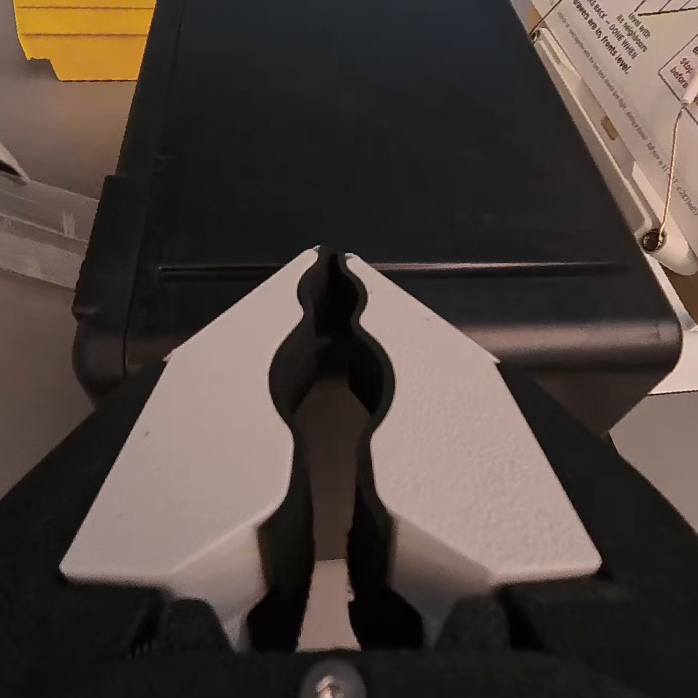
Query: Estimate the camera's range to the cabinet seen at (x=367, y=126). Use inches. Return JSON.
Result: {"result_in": 7.5}
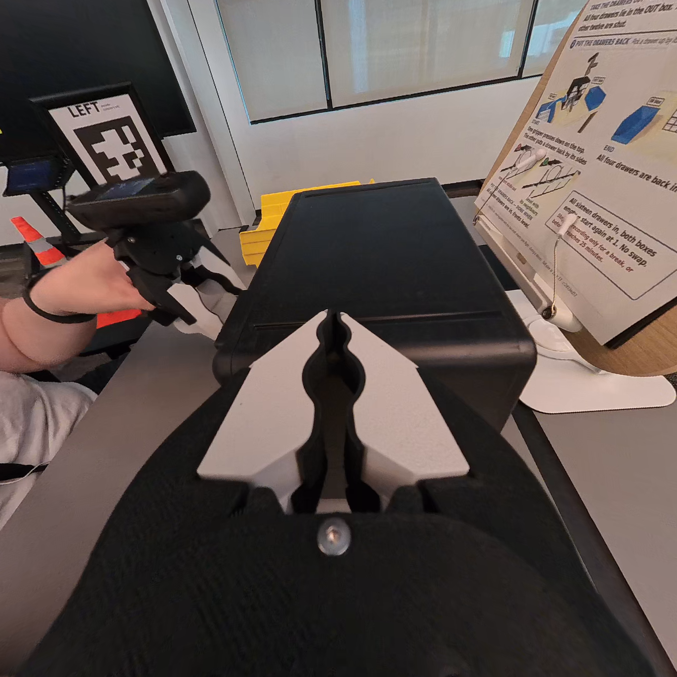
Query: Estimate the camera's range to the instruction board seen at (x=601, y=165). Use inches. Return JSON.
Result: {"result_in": 9.4}
